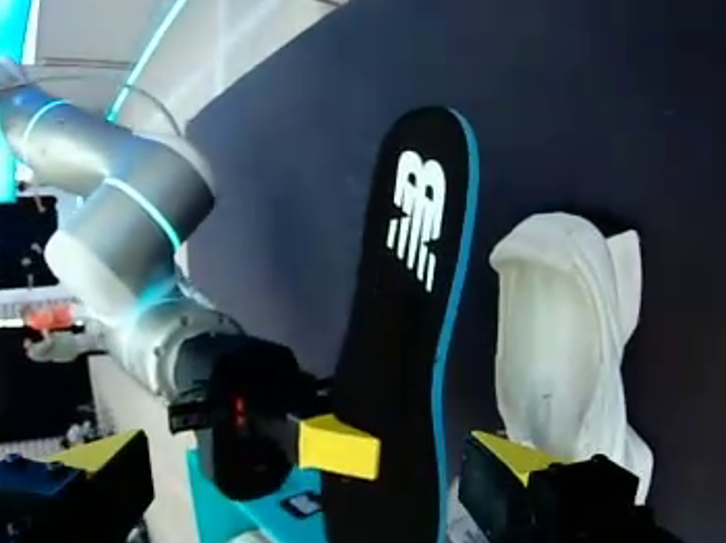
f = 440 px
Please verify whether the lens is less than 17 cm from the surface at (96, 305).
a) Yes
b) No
b) No

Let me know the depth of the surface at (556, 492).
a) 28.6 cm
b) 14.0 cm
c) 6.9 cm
c) 6.9 cm

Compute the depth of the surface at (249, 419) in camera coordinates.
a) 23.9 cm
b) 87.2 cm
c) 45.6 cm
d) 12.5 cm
a) 23.9 cm

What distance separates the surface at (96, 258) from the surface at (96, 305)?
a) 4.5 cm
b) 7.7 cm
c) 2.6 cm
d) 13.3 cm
a) 4.5 cm

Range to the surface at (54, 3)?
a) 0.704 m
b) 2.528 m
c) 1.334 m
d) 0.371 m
b) 2.528 m

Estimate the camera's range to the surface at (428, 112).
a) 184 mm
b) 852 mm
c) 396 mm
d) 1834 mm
a) 184 mm

